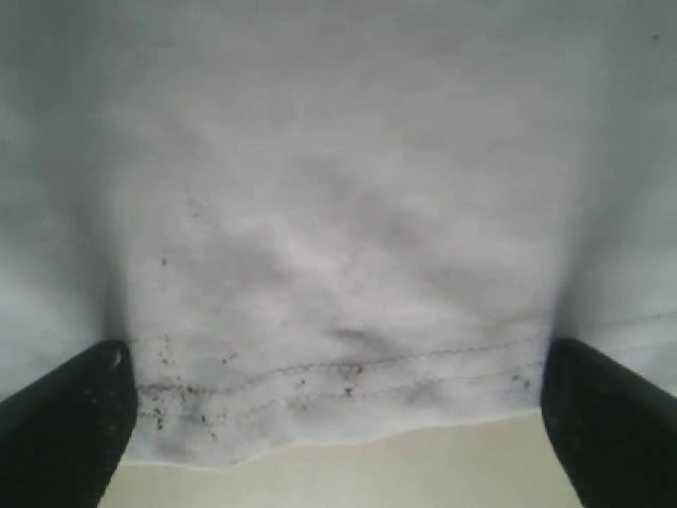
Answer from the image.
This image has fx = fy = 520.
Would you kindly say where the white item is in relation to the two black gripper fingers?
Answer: The white item extends between the two black gripper fingers, which are at its lower left and lower right.
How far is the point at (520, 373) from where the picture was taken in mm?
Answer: 124 mm
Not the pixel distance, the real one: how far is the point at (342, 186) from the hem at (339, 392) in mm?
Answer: 49 mm
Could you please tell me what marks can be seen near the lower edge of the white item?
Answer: There are small dark and reddish-brown specks scattered near its lower edge.
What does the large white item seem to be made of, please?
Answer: It seems to be made of fabric.
